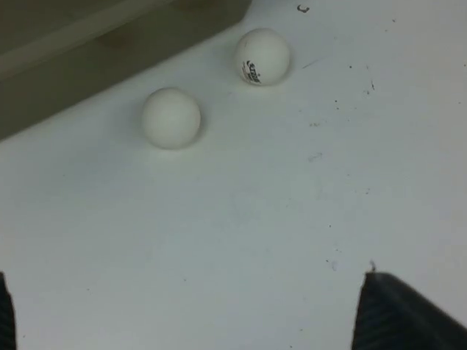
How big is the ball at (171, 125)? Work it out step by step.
Real span ≈ 4.0 cm
Edge pixels: (171, 87), (171, 148)
Span in the image = 148 − 87 = 61 px
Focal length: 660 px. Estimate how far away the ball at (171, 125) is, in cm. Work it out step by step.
Distance from the camera = focal length × real span / span in the image = 660 × 4.0 / 61 = 43.3 cm
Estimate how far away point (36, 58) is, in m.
0.37
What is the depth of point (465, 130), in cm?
47.6
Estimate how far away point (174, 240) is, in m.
0.41
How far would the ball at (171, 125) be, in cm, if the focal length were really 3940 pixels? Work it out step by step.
Distance from the camera = focal length × real span / span in the image = 3940 × 4.0 / 61 = 258.4 cm
